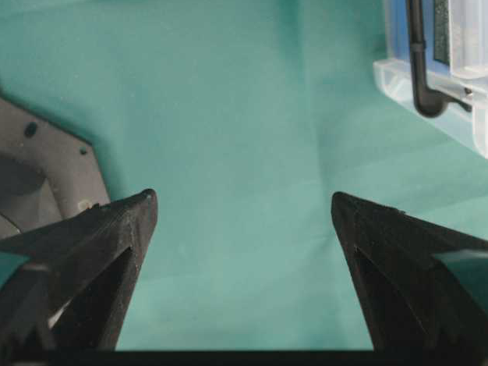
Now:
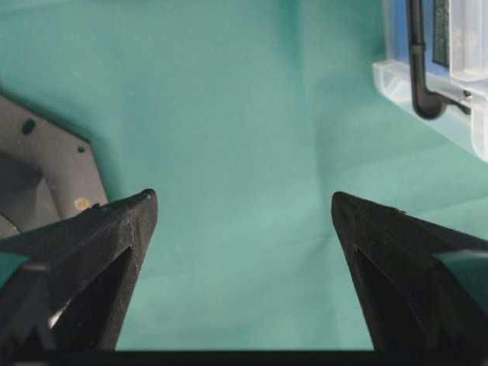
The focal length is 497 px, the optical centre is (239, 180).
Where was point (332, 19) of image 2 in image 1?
[332, 18]
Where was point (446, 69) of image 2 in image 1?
[446, 66]
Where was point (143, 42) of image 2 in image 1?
[144, 43]
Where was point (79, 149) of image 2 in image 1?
[81, 151]
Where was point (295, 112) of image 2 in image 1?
[296, 112]
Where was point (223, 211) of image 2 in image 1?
[225, 212]
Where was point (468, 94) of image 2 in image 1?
[469, 91]
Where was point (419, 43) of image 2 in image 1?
[419, 41]
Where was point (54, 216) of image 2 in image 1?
[57, 217]
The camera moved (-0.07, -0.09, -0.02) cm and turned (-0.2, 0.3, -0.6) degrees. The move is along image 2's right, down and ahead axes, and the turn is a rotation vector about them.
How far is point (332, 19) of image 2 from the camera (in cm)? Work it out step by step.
Match in image 1: (332, 18)
Lens distortion: small
Corrected for the turn = (332, 18) rotated by (0.2, -0.3, 0.6) degrees = (331, 17)
Shift in y = 17 - 19 = -2 px, too small to triangulate
Depth ≈ 39.0 cm
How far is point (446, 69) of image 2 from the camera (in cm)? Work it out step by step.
Match in image 1: (446, 66)
Lens distortion: small
Corrected for the turn = (446, 66) rotated by (0.2, -0.3, 0.6) degrees = (444, 67)
Shift in x = 444 - 446 = -2 px, too small to triangulate
Depth ≈ 32.1 cm
